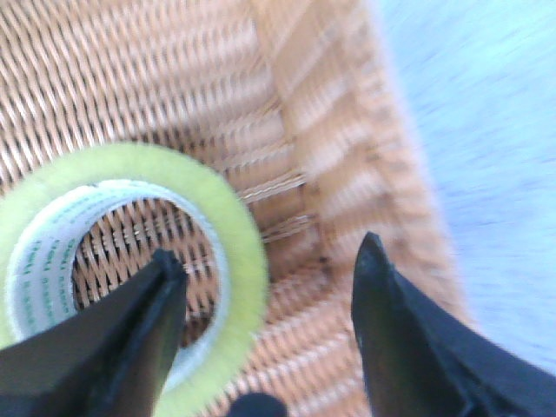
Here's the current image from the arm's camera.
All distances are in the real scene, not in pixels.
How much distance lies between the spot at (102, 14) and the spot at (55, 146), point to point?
0.074 m
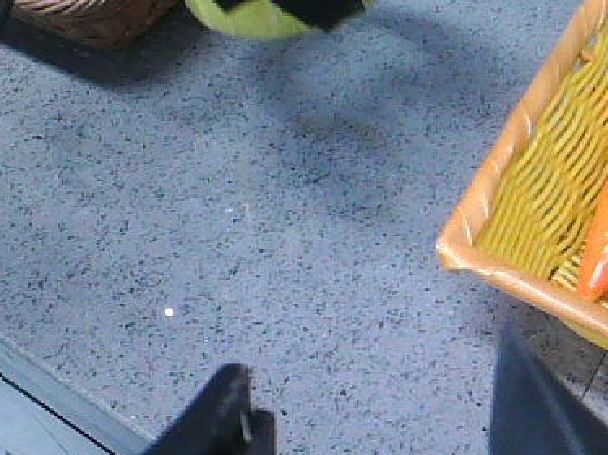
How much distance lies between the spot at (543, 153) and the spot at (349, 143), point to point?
0.120 m
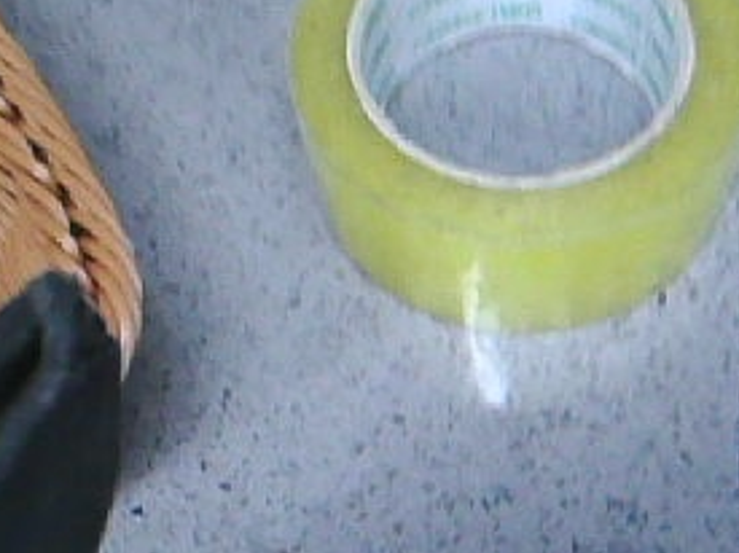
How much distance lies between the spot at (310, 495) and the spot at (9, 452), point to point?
0.221 m
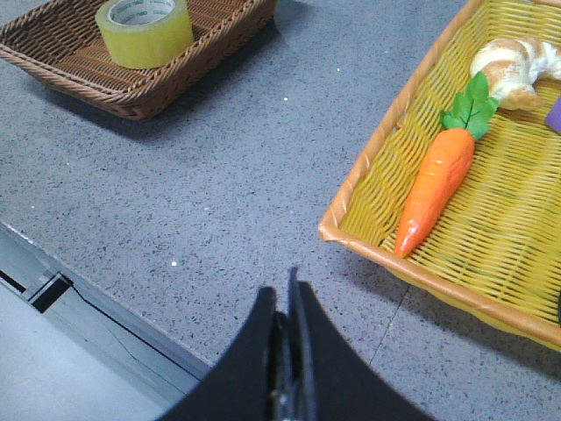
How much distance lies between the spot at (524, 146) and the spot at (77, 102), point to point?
0.496 m
